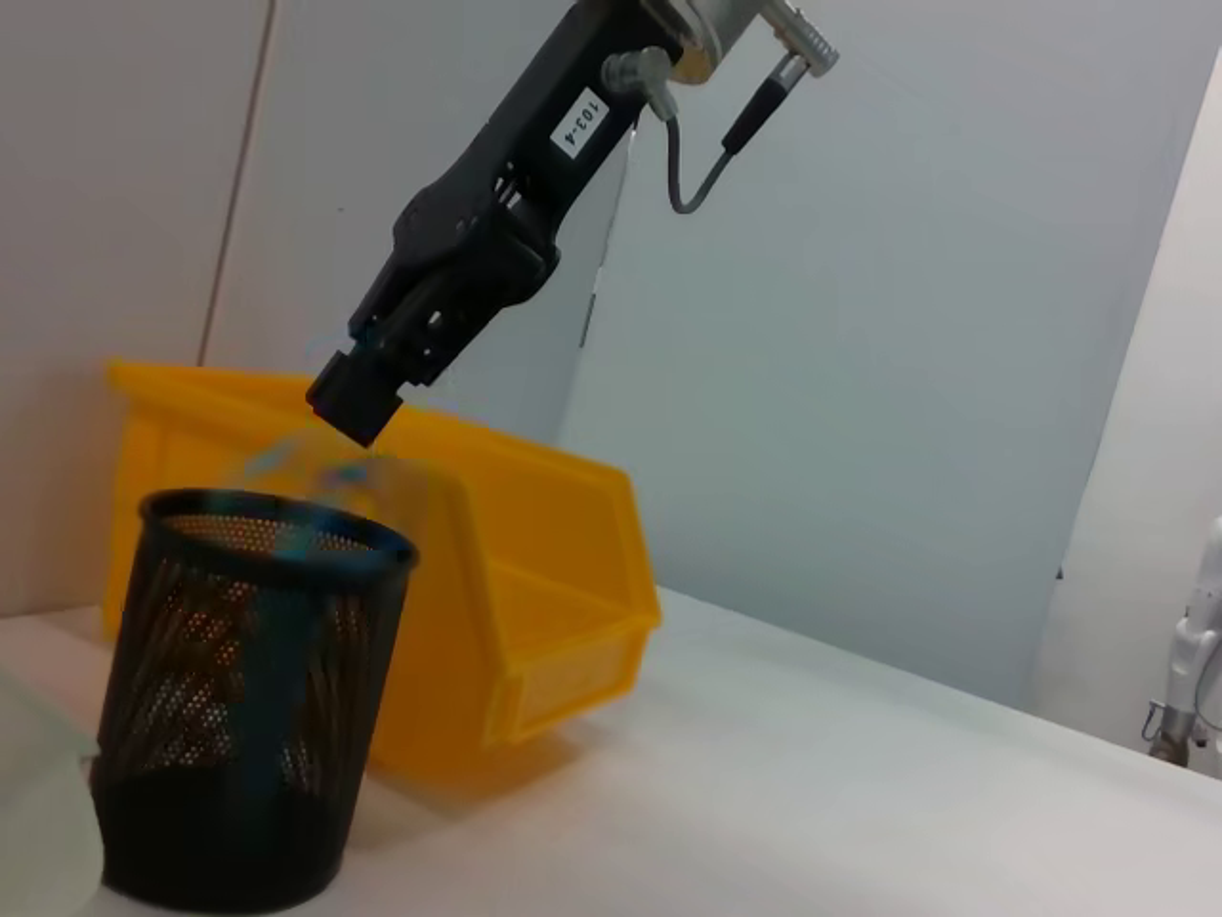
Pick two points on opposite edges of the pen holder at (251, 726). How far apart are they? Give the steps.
Physical span ≈ 7.7 cm
Edge pixels: (109, 680), (374, 731)
Span in pixels = √((374 − 109)² + (731 − 680)²) = 270 px
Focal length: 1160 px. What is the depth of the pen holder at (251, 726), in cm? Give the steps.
Distance = focal length × physical span ÷ span in pixels = 1160 × 7.7 ÷ 270 = 33.1 cm
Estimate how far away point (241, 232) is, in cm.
56.9
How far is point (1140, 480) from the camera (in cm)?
237.2
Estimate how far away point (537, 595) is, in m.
0.546
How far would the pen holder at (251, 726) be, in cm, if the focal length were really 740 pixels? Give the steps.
Distance = focal length × physical span ÷ span in pixels = 740 × 7.7 ÷ 270 = 21.1 cm
